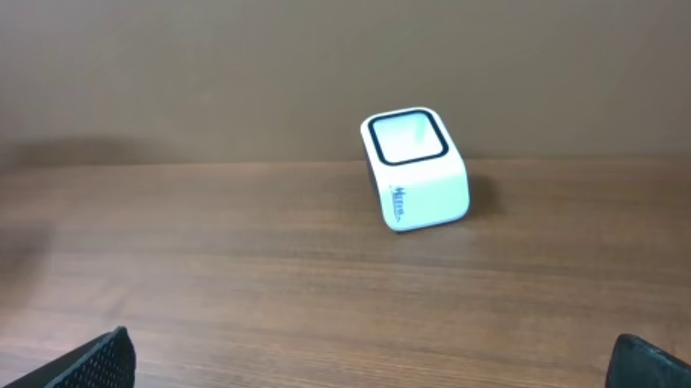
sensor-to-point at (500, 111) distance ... 0.59 m.
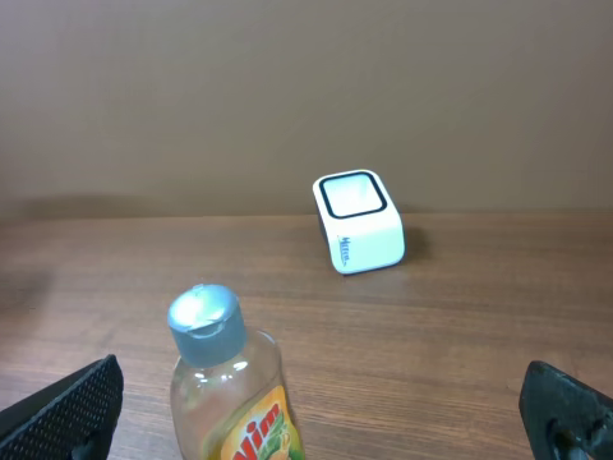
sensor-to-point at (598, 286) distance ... 0.40 m.
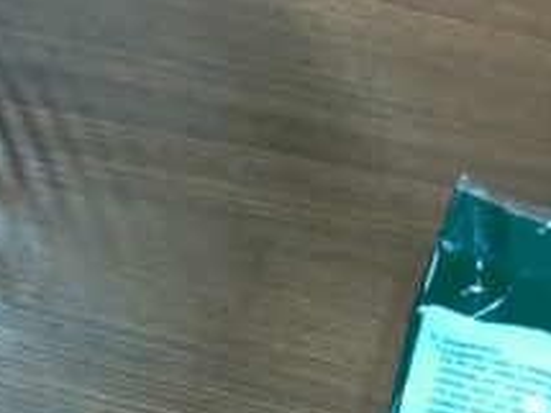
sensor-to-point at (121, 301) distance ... 0.29 m.
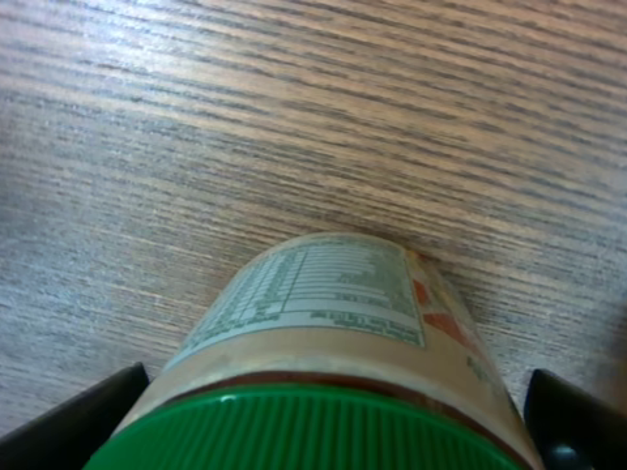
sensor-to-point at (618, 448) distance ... 0.06 m.
